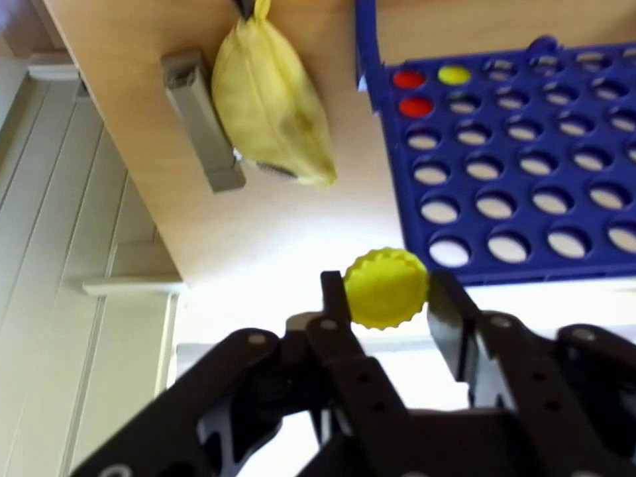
Measured in 3D, the distance from the slotted yellow chip @ x=453, y=74 to the spot at pixel x=267, y=203 is 11.6 inches.
The 3D distance between the held yellow chip @ x=385, y=287 and the spot at pixel x=79, y=330 comes to 32.0 inches.
Of the held yellow chip @ x=385, y=287 and the slotted yellow chip @ x=453, y=74, the shallower in depth is the held yellow chip.
Between the grey bar @ x=201, y=123 and the spot at pixel x=79, y=399, the greater distance from the camera belongs to the spot at pixel x=79, y=399.
The distance of the grey bar @ x=201, y=123 from the spot at pixel x=124, y=439 is about 15.2 inches.
From the lens, the spot at pixel x=323, y=62 is about 17.5 inches away.
The z-distance from the camera to the spot at pixel x=614, y=322 is 34.4 inches.
The camera sees the spot at pixel x=279, y=59 at a depth of 16.3 inches.
